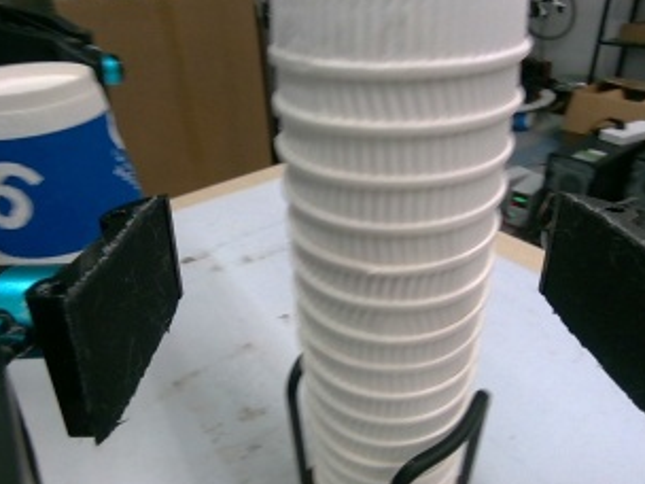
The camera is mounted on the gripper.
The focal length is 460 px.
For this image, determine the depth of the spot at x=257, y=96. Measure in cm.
211.6

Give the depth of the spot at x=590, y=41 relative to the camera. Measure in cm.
317.0

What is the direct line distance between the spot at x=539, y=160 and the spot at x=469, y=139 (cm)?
258.0

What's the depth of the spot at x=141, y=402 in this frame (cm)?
37.7

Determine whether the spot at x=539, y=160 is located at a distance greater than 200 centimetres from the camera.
Yep.

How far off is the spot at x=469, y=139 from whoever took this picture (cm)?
12.5

